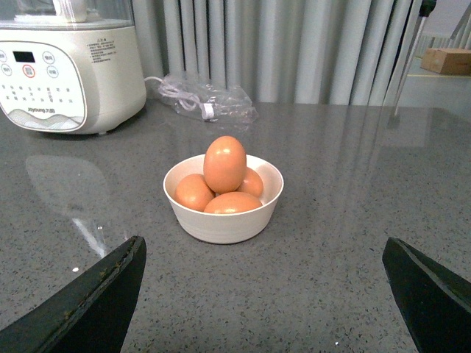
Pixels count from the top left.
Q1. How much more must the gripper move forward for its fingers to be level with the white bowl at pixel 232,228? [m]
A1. About 0.126 metres, forward only.

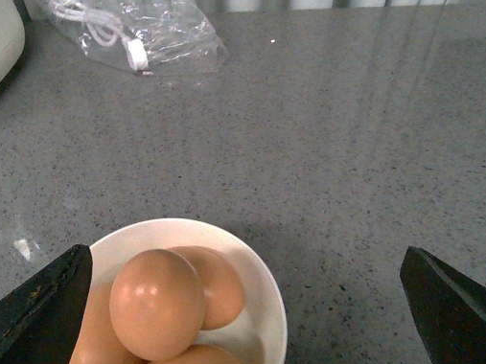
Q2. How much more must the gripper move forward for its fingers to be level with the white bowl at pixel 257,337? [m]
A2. About 0.052 metres, forward only.

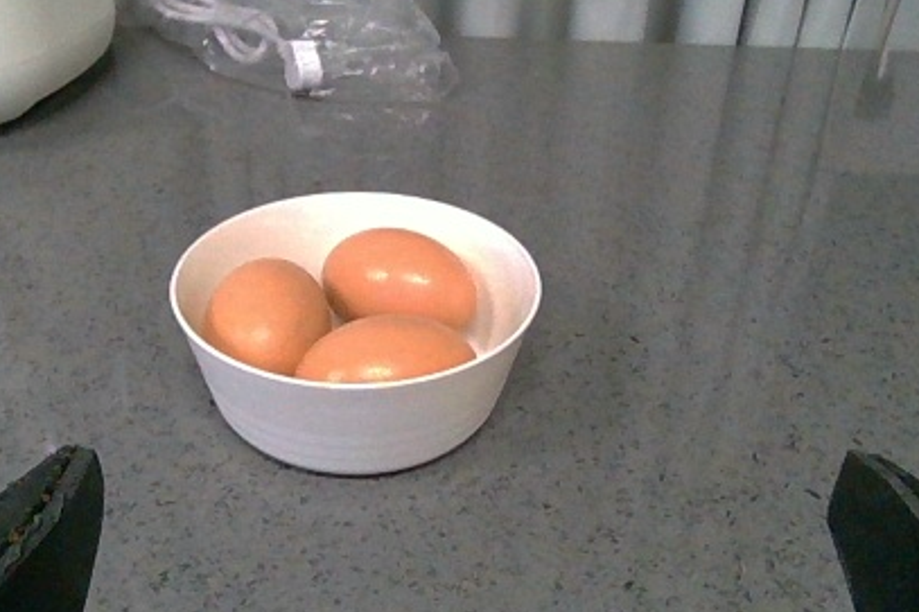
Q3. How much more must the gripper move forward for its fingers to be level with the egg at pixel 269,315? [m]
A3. About 0.163 metres, forward only.

